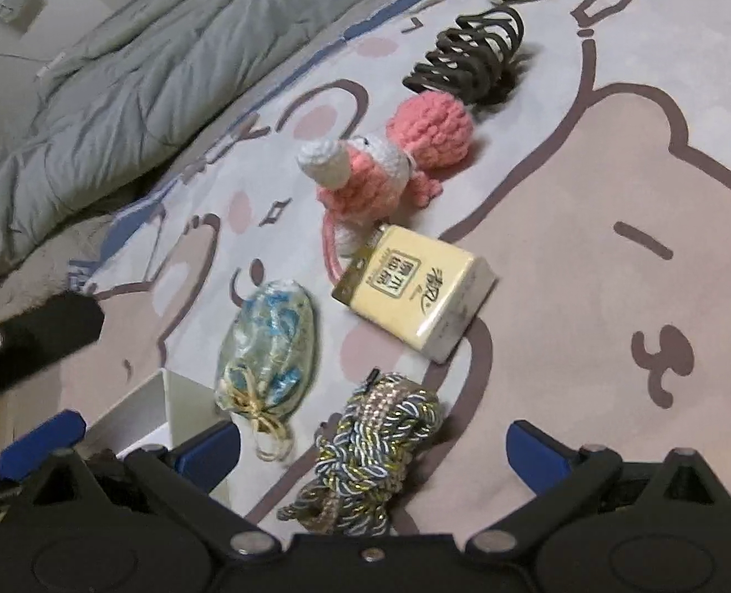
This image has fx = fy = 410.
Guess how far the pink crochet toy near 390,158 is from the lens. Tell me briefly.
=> The distance from the camera to the pink crochet toy near 390,158 is 0.221 m.
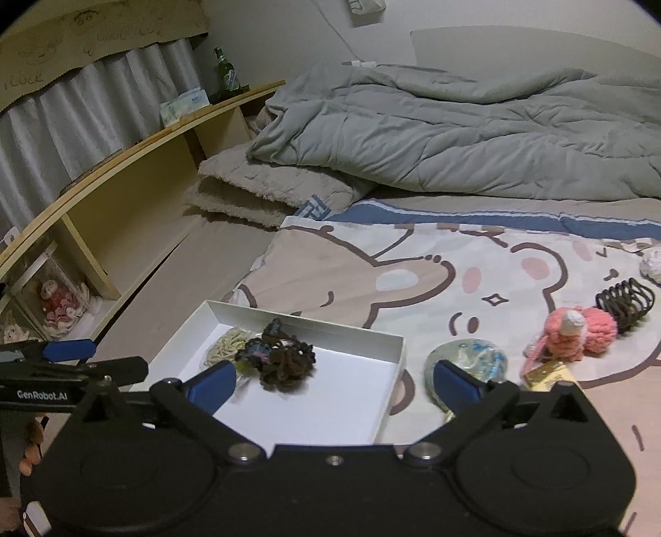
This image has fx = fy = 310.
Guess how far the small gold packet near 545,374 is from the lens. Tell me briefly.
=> The distance from the camera to the small gold packet near 545,374 is 0.259 m.
